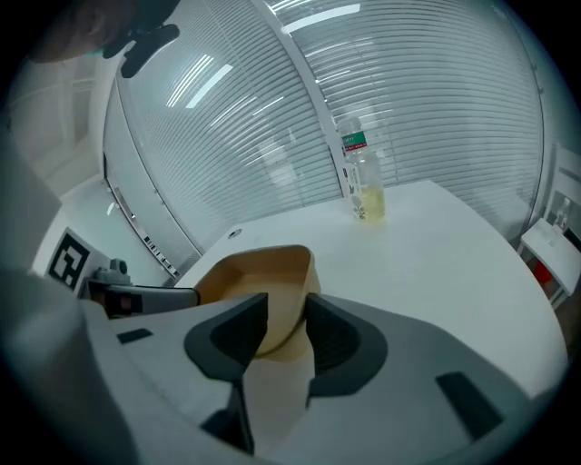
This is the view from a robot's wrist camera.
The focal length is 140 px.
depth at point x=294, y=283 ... 15.6 cm
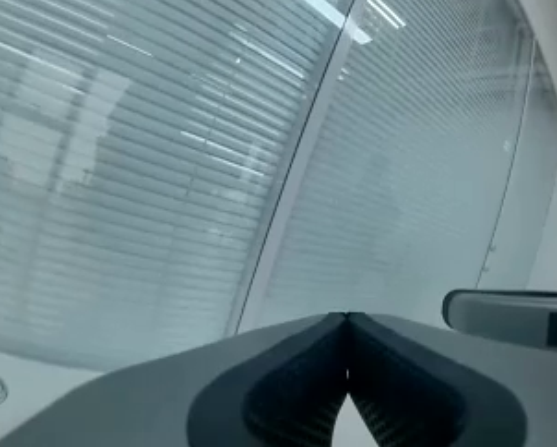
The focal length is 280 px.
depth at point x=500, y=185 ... 97.6 cm
